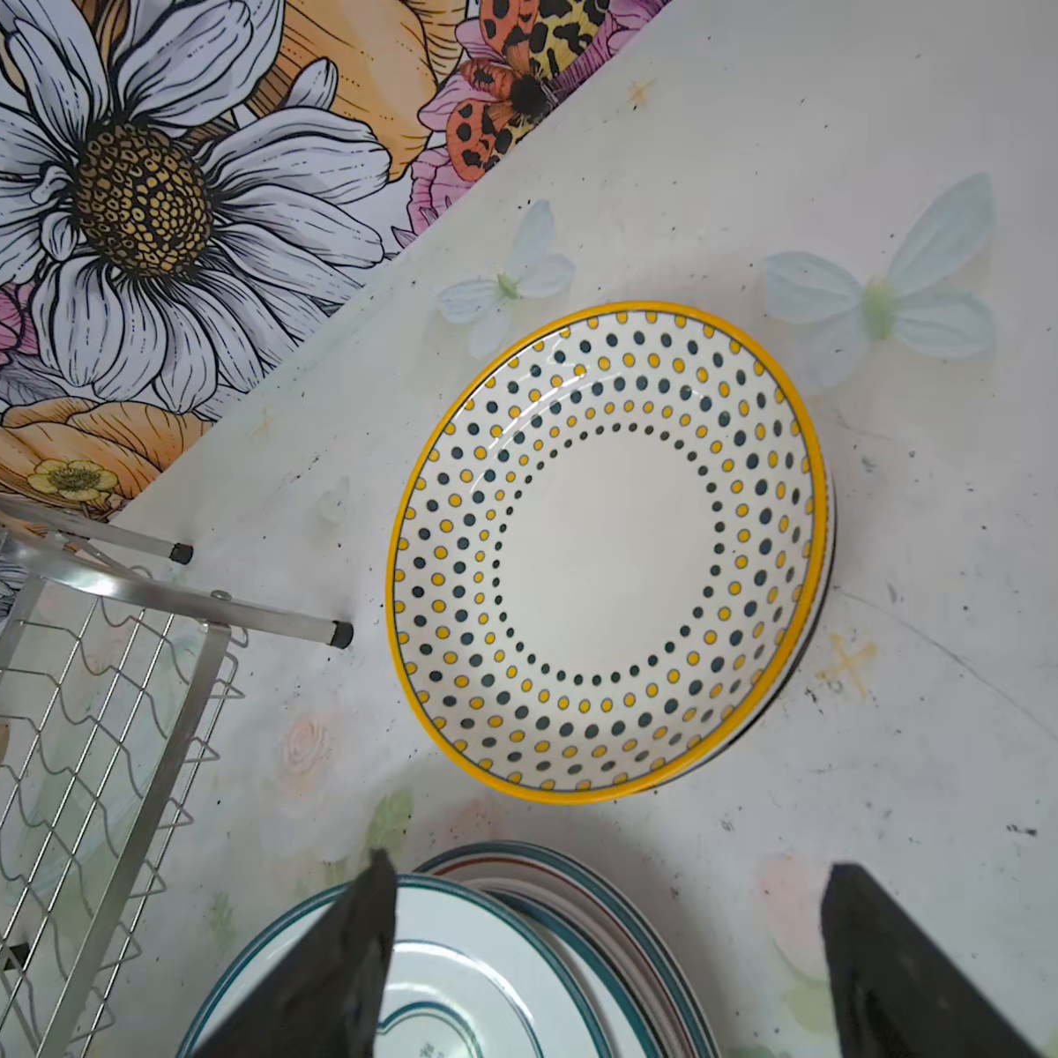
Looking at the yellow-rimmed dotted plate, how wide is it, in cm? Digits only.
20.5
